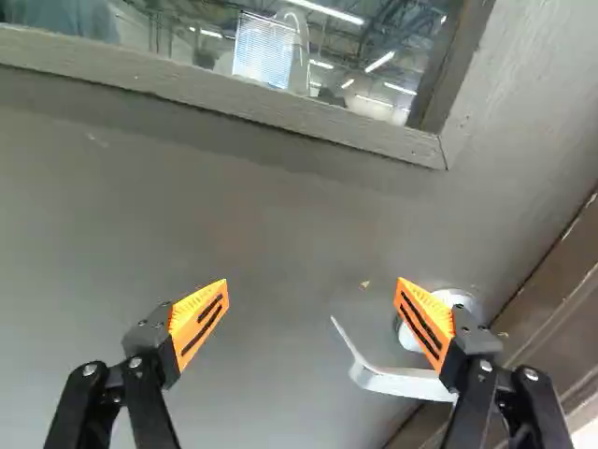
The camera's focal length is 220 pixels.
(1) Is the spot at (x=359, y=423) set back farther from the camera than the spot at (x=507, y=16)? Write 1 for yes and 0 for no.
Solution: 1
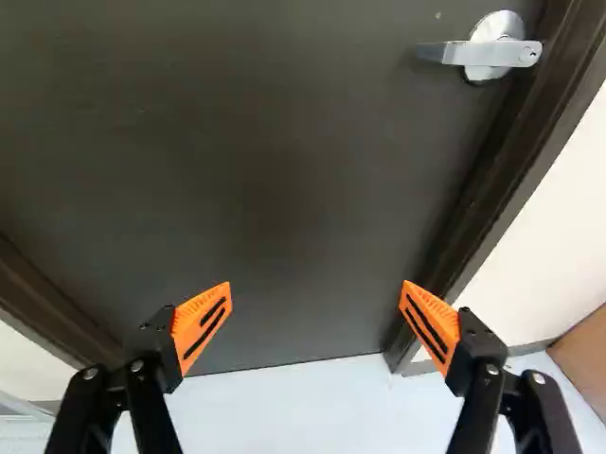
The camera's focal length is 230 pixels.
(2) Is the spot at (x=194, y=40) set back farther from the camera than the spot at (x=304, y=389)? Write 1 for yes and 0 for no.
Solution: 0
